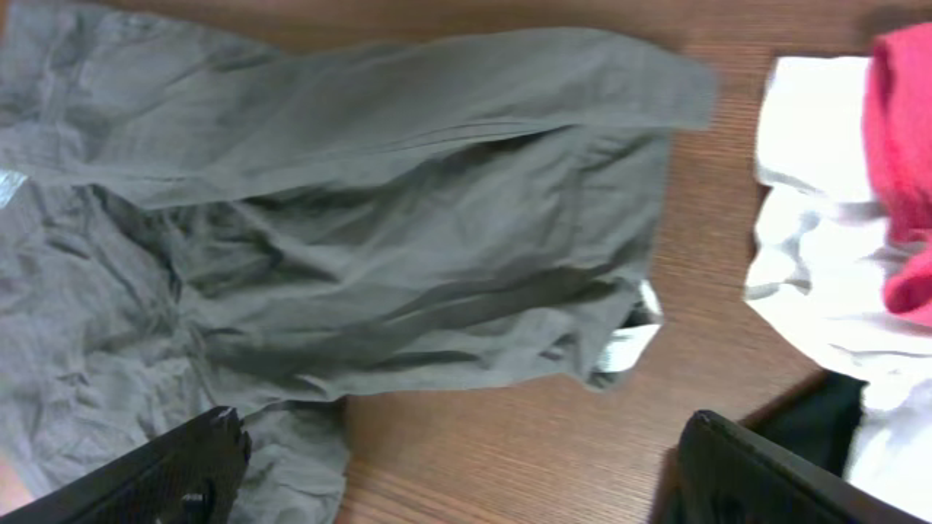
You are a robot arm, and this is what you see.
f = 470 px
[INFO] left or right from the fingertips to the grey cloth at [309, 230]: left
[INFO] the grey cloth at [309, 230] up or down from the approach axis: down
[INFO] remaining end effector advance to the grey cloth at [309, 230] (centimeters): 23.8
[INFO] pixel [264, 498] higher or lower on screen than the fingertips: lower
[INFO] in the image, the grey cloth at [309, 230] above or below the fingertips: above
